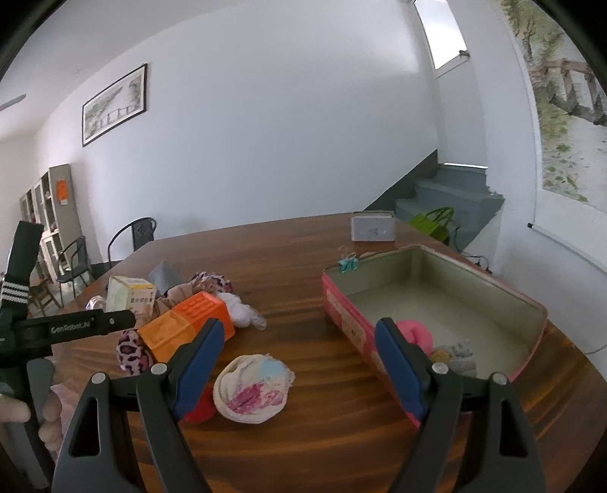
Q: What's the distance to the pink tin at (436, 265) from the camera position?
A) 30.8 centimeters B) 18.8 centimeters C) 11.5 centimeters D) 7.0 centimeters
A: A)
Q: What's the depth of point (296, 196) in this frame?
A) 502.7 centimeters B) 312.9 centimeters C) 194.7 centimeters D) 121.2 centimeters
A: C)
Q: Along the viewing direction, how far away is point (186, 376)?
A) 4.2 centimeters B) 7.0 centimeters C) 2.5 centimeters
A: B)
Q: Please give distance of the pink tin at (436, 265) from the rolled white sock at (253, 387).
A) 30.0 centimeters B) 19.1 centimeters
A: A)
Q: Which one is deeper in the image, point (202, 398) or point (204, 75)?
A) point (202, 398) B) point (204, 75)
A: B)
